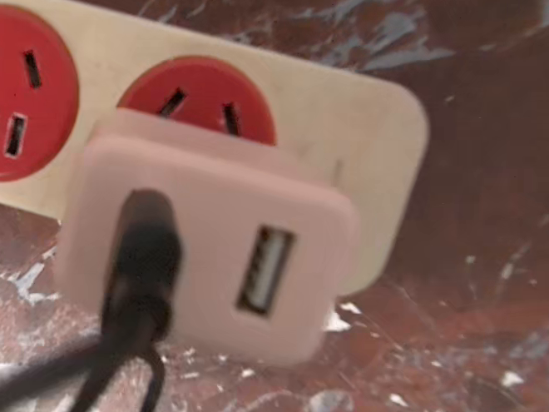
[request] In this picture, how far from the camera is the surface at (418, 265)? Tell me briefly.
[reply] Looks like 6.9in.
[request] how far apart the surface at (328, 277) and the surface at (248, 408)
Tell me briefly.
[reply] 3.8in
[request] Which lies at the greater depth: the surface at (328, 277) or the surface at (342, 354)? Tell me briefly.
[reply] The surface at (342, 354) sits farther back.
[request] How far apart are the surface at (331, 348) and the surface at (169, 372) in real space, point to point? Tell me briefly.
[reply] About 1.8in, straight-line.
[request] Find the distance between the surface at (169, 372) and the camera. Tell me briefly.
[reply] Roughly 6.4in.
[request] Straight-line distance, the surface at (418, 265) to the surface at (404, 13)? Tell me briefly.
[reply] Somewhere around 2.4in.
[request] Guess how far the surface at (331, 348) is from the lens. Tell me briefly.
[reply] About 6.8in.
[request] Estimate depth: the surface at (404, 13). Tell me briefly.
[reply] The camera is 6.5in from the surface at (404, 13).
